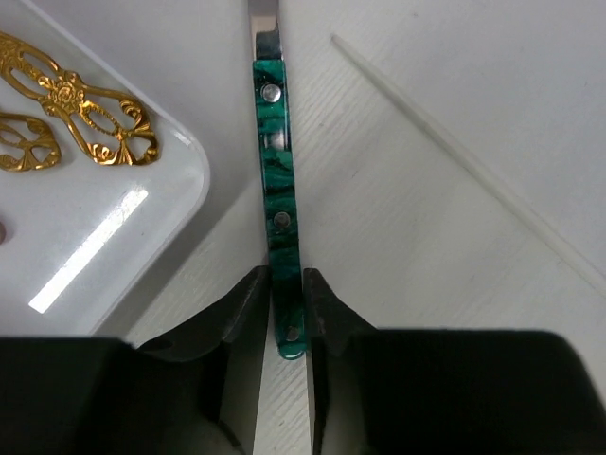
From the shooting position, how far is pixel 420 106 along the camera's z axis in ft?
0.491

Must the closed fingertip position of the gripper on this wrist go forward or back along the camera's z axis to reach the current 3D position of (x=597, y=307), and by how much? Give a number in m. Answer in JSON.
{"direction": "forward", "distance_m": 0.029}

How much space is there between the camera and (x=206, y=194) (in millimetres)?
134

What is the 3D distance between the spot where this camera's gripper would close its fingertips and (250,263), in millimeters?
15

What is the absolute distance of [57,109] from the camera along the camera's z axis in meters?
0.118

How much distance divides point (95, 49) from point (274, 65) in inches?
2.40

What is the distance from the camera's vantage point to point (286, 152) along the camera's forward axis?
13.6 cm

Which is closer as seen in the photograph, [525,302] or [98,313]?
[98,313]

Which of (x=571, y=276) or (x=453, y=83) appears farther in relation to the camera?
(x=571, y=276)

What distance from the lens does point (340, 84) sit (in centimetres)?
14.3

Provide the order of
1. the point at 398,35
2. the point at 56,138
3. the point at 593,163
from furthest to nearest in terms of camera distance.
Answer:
the point at 593,163
the point at 398,35
the point at 56,138

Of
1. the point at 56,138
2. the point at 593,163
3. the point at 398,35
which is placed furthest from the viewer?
the point at 593,163

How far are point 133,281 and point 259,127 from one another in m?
0.072

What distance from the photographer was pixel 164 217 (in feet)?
0.441

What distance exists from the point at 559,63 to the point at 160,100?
0.166 metres

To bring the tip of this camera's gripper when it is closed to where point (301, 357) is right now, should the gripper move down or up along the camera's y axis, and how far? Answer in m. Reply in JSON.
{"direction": "down", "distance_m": 0.035}

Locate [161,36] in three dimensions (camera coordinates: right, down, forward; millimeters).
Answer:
(-49, -70, 130)

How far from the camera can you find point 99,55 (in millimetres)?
125

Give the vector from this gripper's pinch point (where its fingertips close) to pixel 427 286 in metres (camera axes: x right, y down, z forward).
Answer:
(0.061, 0.006, 0.011)

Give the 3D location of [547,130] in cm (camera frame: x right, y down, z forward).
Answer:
(10.9, -4.5, 16.1)

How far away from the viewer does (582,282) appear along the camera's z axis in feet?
0.573

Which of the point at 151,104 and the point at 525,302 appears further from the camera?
the point at 525,302

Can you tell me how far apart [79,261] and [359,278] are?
107mm

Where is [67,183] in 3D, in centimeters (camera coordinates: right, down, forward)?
(-8.0, -1.7, 12.7)

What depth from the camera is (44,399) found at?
3.0 centimetres

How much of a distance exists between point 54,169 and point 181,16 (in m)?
0.069

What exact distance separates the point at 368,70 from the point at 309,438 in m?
0.155
